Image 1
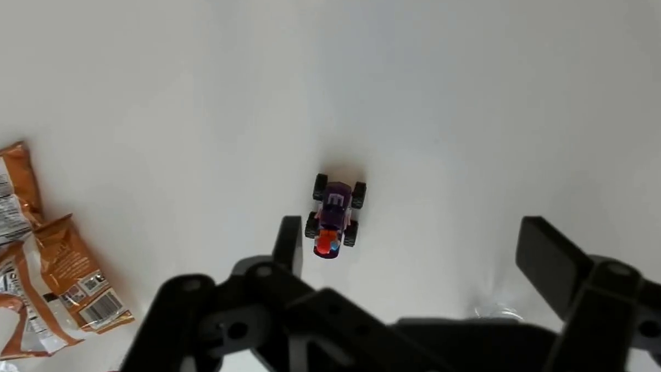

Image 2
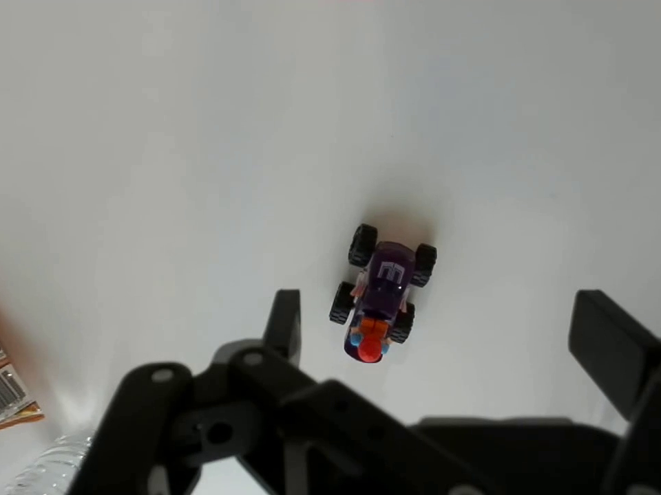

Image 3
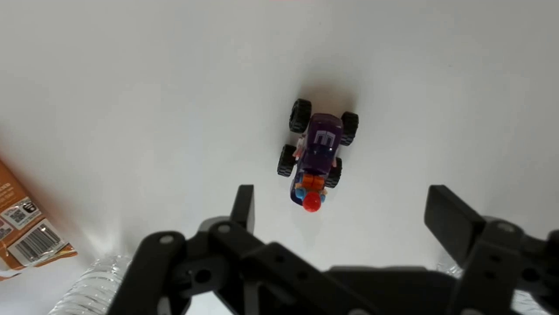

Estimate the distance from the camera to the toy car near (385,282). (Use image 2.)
11.4 inches
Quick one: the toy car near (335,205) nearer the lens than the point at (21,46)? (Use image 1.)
yes
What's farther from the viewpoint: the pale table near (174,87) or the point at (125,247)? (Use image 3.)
the point at (125,247)
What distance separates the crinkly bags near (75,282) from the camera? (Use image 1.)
17.0 inches
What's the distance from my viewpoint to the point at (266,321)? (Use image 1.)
4.5 inches
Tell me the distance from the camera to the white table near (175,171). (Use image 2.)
13.3 inches
